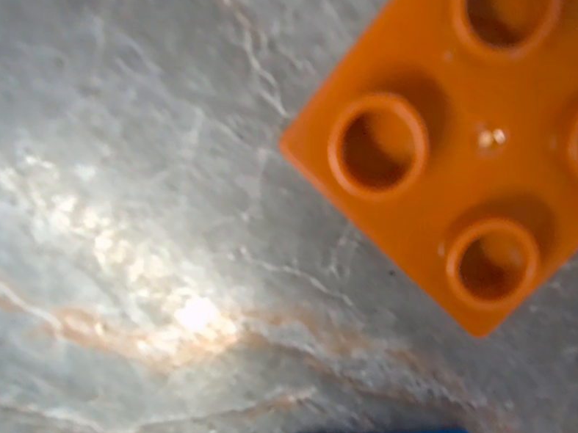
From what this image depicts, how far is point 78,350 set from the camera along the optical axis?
8.5 cm

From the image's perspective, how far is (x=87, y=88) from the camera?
0.074 metres

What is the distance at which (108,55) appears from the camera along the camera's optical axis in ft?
0.238

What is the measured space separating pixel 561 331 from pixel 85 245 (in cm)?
7.4

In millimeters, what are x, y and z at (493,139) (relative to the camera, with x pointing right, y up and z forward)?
(21, 7, 49)

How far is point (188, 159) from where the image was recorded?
0.243 ft

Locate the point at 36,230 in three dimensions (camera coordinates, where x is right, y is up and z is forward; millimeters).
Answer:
(-36, -3, 81)

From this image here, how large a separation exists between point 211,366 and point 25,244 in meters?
0.032

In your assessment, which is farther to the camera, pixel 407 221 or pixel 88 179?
pixel 88 179

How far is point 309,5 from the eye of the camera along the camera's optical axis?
67 mm

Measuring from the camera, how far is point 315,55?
2.67 inches

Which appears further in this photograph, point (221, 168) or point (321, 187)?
point (221, 168)

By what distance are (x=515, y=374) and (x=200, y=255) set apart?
53mm

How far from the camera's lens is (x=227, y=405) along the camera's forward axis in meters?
0.083

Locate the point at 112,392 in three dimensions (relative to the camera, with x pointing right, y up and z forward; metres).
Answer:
(-0.029, -0.028, 0.086)

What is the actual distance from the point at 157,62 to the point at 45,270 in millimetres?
35

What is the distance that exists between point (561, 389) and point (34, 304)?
8.5 centimetres

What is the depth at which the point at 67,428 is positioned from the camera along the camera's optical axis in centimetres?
9.0

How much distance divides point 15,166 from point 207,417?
0.045 metres

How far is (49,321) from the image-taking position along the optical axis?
3.33 inches
